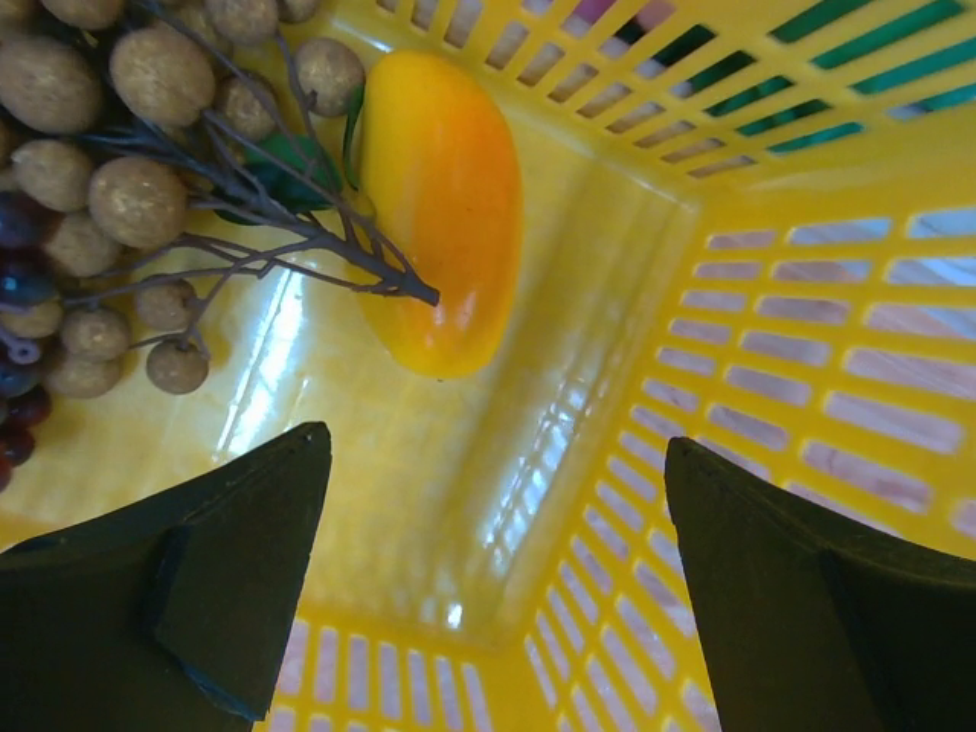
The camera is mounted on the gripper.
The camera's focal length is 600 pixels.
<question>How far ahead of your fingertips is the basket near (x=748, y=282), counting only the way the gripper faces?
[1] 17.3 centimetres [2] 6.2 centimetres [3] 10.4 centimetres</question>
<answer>3</answer>
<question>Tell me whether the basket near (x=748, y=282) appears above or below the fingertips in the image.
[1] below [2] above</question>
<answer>2</answer>
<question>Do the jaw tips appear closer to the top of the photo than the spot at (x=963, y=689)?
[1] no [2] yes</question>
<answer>2</answer>
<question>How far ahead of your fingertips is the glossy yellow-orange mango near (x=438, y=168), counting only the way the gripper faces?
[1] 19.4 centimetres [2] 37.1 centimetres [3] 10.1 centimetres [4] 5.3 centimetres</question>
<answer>3</answer>
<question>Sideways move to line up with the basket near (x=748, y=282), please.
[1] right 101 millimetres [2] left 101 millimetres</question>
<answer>1</answer>
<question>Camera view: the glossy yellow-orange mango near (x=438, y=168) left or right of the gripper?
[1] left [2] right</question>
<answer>1</answer>
